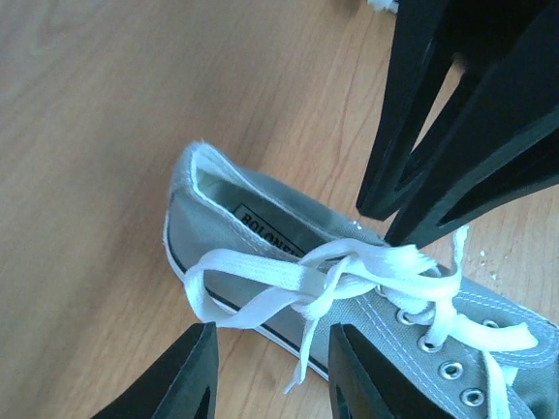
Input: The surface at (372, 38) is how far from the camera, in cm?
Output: 27.7 centimeters
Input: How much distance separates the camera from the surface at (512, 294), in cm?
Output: 23.6 centimeters
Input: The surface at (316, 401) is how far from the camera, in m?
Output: 0.193 meters
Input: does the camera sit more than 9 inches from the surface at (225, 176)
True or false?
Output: false
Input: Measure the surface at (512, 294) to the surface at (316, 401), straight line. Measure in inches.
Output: 5.5 inches
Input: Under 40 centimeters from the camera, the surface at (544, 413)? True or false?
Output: true
